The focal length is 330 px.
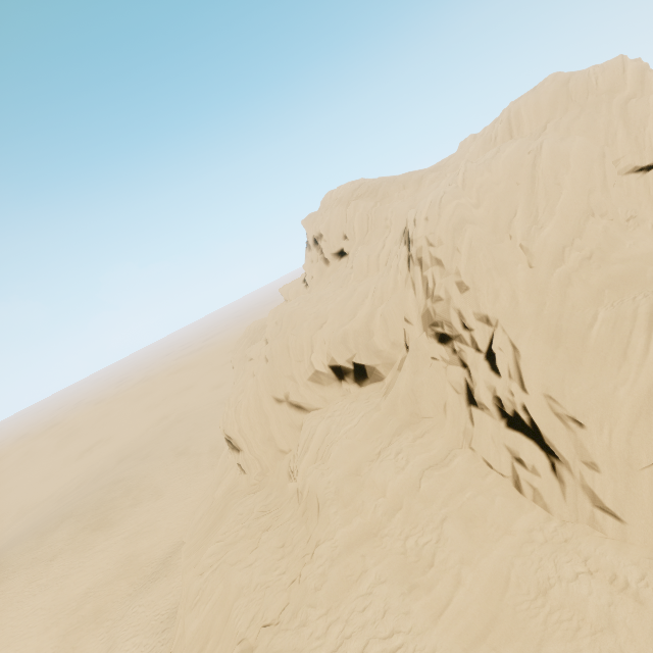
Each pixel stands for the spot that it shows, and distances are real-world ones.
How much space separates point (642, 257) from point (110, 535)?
54403 mm

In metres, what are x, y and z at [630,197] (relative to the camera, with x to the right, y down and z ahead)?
(17.66, -7.51, 19.00)

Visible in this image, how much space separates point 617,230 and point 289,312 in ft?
61.4

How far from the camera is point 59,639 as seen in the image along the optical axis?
91.2ft

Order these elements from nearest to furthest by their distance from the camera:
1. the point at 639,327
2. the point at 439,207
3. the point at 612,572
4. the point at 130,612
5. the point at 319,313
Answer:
1. the point at 612,572
2. the point at 639,327
3. the point at 439,207
4. the point at 319,313
5. the point at 130,612

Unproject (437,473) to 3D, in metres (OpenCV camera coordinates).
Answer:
(4.74, 6.31, 13.98)

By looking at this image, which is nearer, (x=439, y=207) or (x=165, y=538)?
(x=439, y=207)

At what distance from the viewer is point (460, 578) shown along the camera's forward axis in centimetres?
1076

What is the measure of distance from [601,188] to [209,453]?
56827mm

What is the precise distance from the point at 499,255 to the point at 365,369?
9461 mm

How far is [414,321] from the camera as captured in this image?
18609mm

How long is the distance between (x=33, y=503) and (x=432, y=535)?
99216mm

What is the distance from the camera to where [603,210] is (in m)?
17.3

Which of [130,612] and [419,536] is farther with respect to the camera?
[130,612]

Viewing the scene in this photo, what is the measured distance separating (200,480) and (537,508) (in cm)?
4473

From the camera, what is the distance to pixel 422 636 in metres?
9.24

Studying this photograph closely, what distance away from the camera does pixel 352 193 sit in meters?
29.7

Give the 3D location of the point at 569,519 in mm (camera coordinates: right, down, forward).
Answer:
(8851, 7032, 11875)

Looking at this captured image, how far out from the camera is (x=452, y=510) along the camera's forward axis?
12656 mm

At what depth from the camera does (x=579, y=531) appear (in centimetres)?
1137

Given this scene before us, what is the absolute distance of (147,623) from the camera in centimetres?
2702

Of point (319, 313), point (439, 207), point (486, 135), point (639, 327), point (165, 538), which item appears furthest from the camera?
point (165, 538)

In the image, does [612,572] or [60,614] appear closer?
[612,572]
